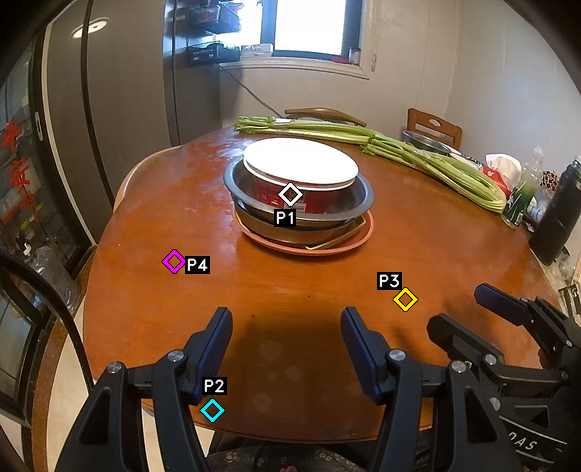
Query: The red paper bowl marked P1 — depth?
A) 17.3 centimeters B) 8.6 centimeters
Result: A
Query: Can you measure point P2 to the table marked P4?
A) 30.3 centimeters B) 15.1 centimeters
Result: B
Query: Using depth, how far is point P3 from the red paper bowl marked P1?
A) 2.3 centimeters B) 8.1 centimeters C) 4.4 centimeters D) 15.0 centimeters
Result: D
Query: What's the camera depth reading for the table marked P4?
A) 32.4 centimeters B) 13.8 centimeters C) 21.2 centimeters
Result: C
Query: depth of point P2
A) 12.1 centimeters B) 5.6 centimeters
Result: A
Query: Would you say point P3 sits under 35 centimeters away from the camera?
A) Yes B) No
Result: A
